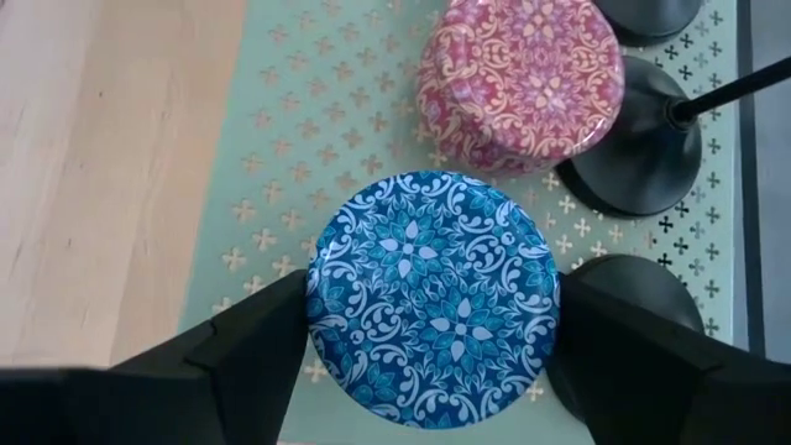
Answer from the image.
Moving the pink candle at (x=519, y=80) toward the round blue patterned candle at (x=431, y=303): up or down, as seen in the picture?
1: up
2: down
Answer: 2
Should the pink candle at (x=519, y=80) be moved right or left so that it lands in the horizontal middle of the photo?
1: right
2: left
Answer: 2
